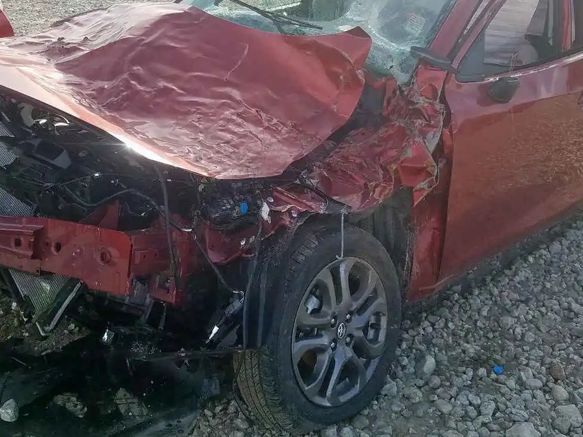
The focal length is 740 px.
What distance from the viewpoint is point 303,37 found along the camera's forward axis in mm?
3005

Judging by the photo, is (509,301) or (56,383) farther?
(509,301)

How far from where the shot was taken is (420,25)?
3201mm

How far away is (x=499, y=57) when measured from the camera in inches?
130

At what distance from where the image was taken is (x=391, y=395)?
315 centimetres

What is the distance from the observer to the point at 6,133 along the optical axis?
9.78 feet

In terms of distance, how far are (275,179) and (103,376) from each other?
116 centimetres

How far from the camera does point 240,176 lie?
232cm

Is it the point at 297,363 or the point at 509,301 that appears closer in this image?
the point at 297,363

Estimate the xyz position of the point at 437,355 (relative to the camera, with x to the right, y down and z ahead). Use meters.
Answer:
(0.66, 0.62, 3.43)

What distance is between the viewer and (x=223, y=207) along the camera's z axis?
2.57m

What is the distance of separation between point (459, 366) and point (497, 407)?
0.29 m

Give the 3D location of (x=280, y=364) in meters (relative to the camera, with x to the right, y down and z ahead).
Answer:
(-0.04, 0.51, 2.63)

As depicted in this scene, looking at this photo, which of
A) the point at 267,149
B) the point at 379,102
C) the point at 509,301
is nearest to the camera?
the point at 267,149

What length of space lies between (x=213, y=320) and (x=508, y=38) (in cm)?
190

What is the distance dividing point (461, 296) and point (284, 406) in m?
1.54

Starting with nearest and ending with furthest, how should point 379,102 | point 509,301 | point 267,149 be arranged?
point 267,149
point 379,102
point 509,301

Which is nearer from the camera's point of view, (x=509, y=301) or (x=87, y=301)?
(x=87, y=301)

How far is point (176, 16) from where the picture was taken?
317 centimetres

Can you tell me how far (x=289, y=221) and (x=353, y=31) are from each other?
96 centimetres

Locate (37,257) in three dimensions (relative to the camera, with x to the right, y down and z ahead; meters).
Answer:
(-0.91, 0.14, 2.62)

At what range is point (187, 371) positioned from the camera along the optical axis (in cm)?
307

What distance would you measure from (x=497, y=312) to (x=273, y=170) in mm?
1920
